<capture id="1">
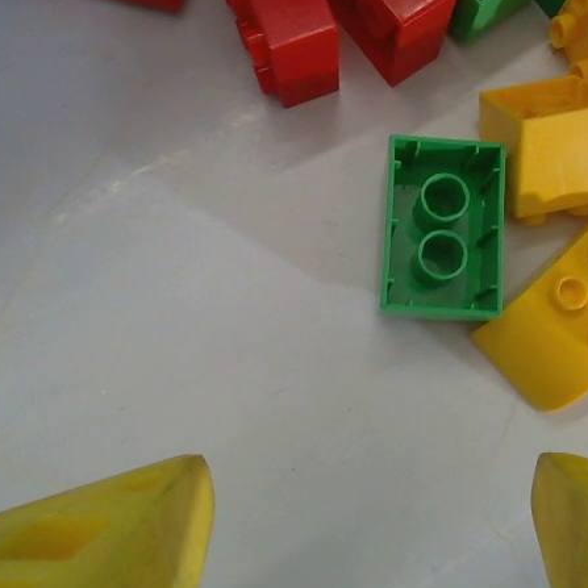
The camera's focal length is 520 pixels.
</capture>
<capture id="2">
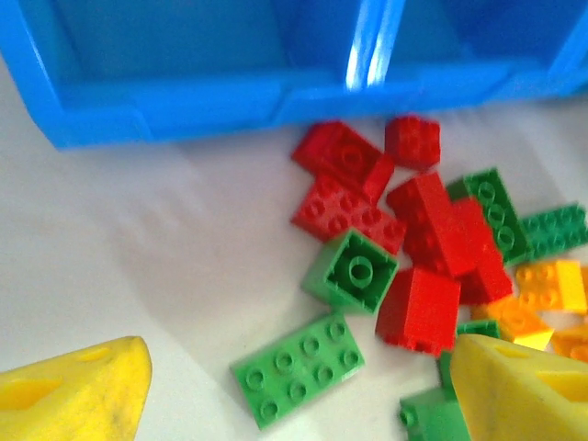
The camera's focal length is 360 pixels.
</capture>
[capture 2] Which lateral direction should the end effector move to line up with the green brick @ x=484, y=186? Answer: right
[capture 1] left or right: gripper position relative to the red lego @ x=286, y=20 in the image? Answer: right
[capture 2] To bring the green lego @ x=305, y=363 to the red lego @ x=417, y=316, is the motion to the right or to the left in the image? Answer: right
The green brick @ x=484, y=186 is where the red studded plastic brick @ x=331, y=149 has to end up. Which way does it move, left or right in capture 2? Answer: right
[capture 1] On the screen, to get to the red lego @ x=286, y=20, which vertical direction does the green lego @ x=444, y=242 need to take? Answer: up
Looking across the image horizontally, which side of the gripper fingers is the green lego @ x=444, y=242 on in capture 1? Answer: right
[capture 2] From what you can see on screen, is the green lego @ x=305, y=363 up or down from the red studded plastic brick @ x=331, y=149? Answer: down
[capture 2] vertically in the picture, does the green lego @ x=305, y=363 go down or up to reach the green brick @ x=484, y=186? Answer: up
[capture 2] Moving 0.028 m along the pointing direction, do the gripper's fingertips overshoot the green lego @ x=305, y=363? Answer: No.
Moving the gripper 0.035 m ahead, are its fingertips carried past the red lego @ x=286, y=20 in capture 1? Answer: No.
